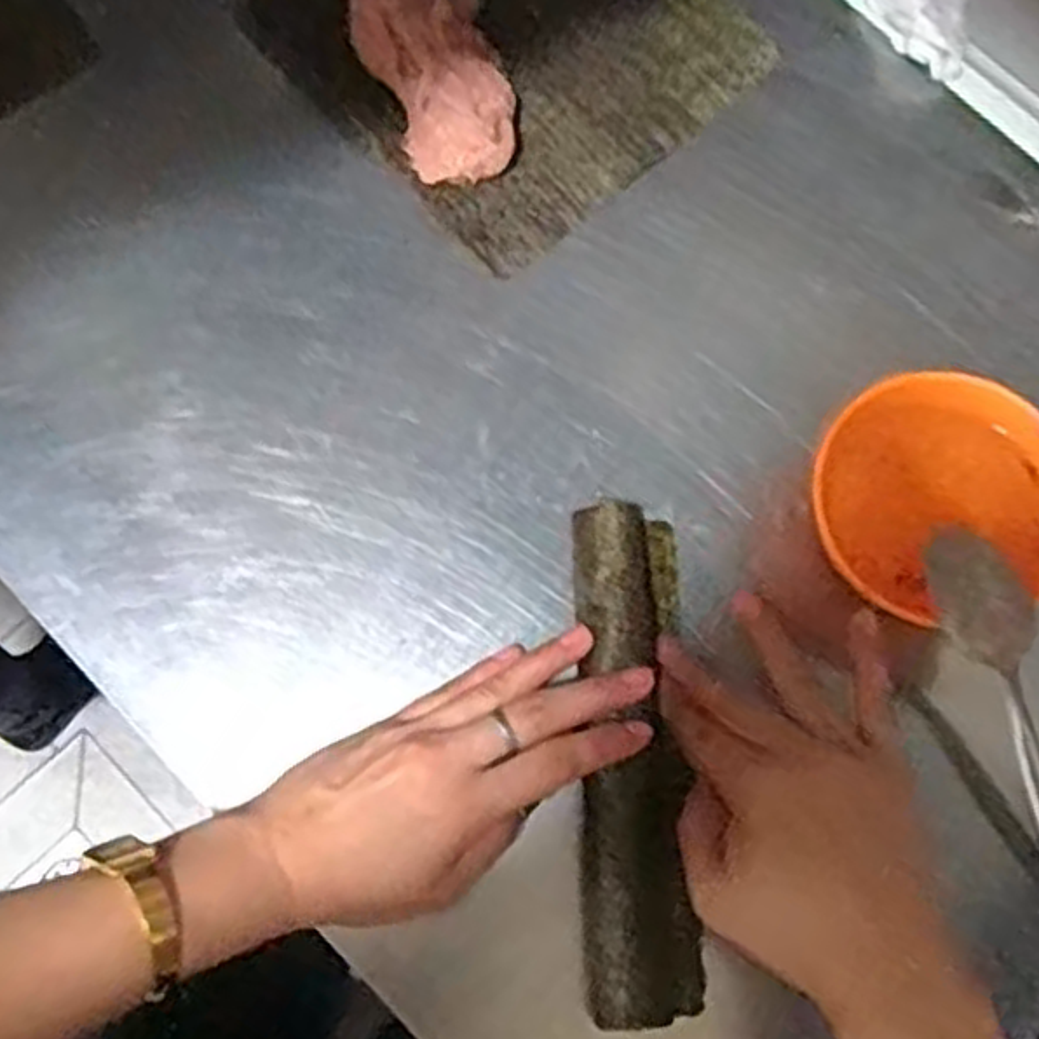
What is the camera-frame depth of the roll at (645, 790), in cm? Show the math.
Edge pixels: (612, 500), (648, 1031)
Real size parallel to the image plane ≈ 21.4 cm
Size in pixels = √((648 − 612)² + (1031 − 500)²) = 532 px
Focal length ≈ 1120 px
Distance = focal length × real size ÷ size in pixels = 1120 × 21.4 ÷ 532 = 45.1 cm
